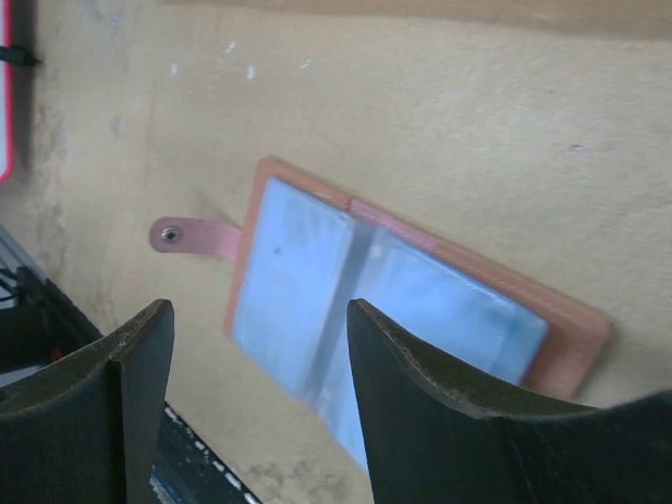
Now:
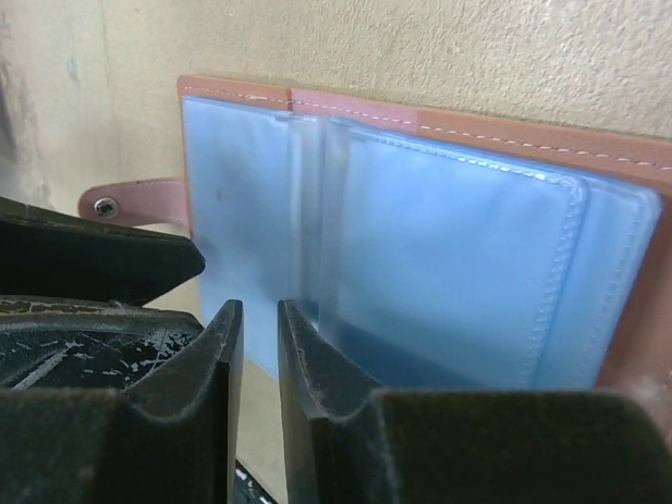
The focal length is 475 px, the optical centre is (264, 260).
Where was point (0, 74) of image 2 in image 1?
[35, 113]
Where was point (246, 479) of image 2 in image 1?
[203, 449]
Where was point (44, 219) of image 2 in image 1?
moved
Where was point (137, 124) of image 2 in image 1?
[165, 172]
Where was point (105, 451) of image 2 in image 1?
on the gripper
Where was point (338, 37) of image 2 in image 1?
[313, 145]
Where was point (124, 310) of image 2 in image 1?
moved
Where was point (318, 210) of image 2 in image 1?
moved
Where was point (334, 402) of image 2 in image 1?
on the gripper
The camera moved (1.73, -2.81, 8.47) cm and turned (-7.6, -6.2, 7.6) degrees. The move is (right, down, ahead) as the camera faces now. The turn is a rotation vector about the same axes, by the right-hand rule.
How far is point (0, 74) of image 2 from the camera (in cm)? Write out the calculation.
Same point in image 1: (35, 113)
Lens distortion: small
Without the rotation = (35, 113) rotated by (7.6, 6.2, -7.6) degrees = (65, 79)
Disparity in x = 65 - 0 = 65 px
Pixels from centre = 65 - 264 = -199 px
Depth = (focal length * move right - pixels from centre * move ahead) / disparity = (475 * 1.73 - (-199) * 8.47) / 65 = (821.75 - (-1685.53)) / 65 = 2507.28 / 65 = 38.6 cm
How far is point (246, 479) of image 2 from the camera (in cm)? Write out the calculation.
Same point in image 1: (203, 449)
Lens distortion: small
Without the rotation = (203, 449) rotated by (7.6, 6.2, -7.6) degrees = (276, 381)
Disparity in y = 381 - 479 = -98 px
Pixels from centre = 381 - 260 = 121 px
Depth = (focal length * move down - pixels from centre * move ahead) / disparity = (475 * (-2.81) - 121 * 8.47) / (-98) = (-1334.75 - 1024.87) / (-98) = -2359.62 / (-98) = 24.1 cm
